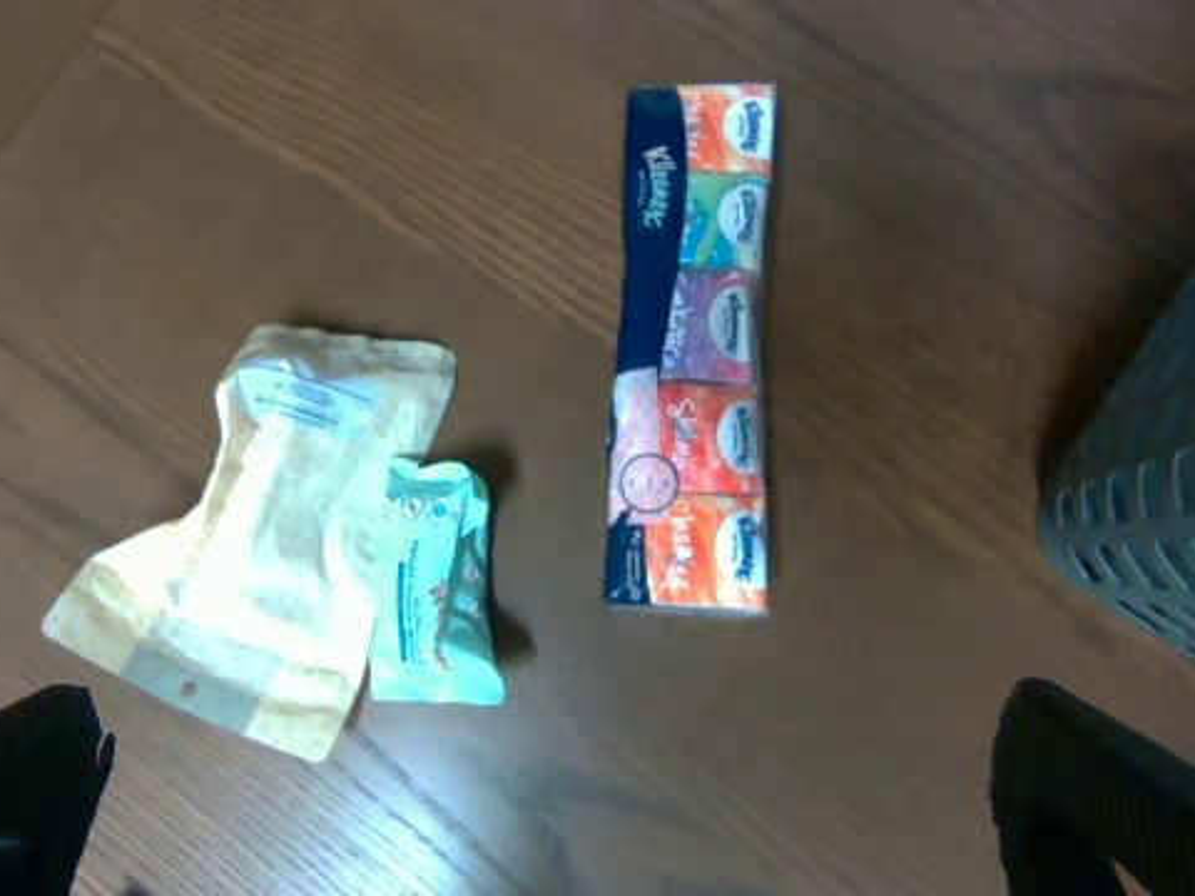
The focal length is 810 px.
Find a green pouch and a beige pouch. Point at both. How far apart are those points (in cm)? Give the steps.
Green pouch: pixel (431, 660), depth ~ 39.0 cm
Beige pouch: pixel (220, 608), depth ~ 42.0 cm
Gap across the image ~ 11.4 cm
Depth gap = 42.0 - 39.0 = 3.0 cm
Total distance = sqrt(gap across the image**2 + depth gap**2) = sqrt(11.4**2 + 3.0**2) = 11.8 cm
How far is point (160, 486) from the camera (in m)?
0.471
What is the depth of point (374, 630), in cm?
42.2
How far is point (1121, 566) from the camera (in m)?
0.327
